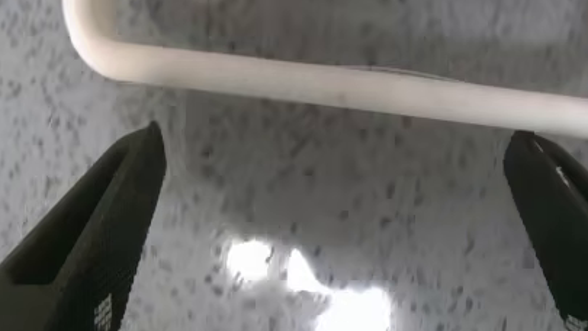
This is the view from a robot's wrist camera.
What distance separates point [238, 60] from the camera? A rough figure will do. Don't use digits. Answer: Eleven centimetres
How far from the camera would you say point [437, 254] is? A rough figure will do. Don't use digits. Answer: Sixteen centimetres
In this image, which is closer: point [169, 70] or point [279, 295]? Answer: Point [169, 70]
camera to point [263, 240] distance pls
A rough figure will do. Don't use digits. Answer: Sixteen centimetres
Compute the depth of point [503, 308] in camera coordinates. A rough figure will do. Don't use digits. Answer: Sixteen centimetres
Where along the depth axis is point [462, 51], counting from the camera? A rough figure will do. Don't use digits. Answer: Fifteen centimetres
